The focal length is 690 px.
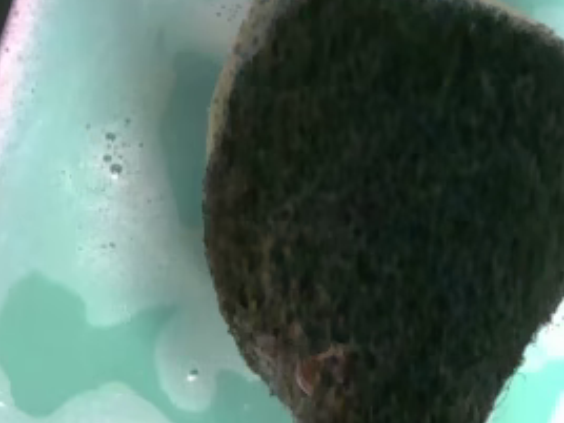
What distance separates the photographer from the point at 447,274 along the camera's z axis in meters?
0.070

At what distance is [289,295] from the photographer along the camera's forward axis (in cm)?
7.2

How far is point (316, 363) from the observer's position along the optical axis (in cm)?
7.1

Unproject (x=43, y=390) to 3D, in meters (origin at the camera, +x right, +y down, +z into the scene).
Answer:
(-0.054, 0.041, 0.168)

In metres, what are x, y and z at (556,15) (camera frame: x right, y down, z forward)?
(0.075, -0.054, 0.177)

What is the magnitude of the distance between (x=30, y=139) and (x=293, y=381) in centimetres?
11.6

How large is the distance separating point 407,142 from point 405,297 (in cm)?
1.6

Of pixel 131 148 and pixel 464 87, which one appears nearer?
pixel 464 87

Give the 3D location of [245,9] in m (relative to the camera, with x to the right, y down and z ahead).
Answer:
(-0.009, -0.050, 0.171)

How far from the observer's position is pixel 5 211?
0.546 feet

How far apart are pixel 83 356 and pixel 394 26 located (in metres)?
0.124

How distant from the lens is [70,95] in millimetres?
168

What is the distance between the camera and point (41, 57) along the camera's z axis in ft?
0.547

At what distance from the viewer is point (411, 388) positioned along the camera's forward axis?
69 millimetres

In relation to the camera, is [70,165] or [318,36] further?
[70,165]

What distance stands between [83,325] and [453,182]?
0.120m

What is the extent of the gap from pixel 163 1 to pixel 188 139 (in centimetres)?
3.4

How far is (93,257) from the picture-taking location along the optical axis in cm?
16.8

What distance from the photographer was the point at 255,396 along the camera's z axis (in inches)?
6.79
